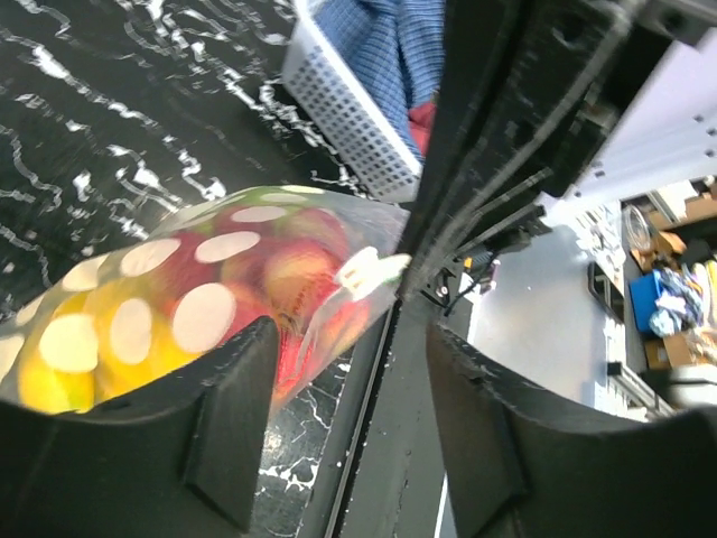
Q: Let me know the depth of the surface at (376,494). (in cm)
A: Close to 43.0 cm.
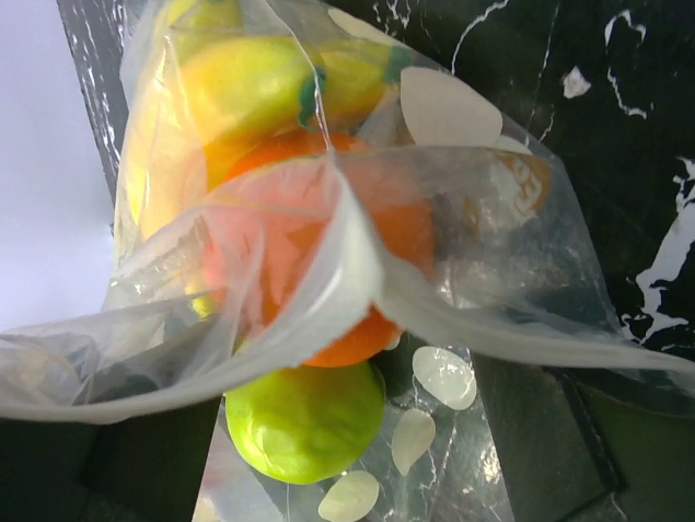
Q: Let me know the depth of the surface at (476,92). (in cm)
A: Close to 12.2 cm.
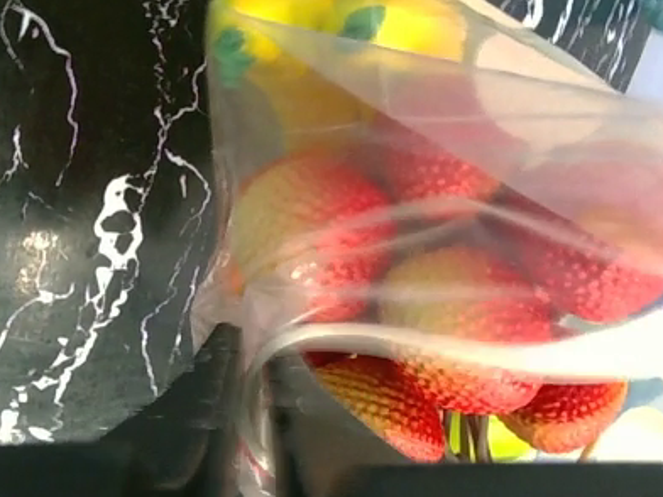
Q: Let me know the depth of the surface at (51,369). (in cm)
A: Close to 27.9 cm.
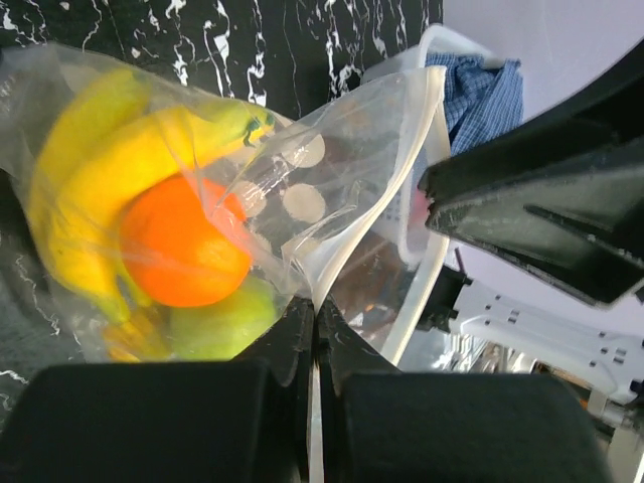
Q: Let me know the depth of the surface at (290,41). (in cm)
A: Close to 40.1 cm.
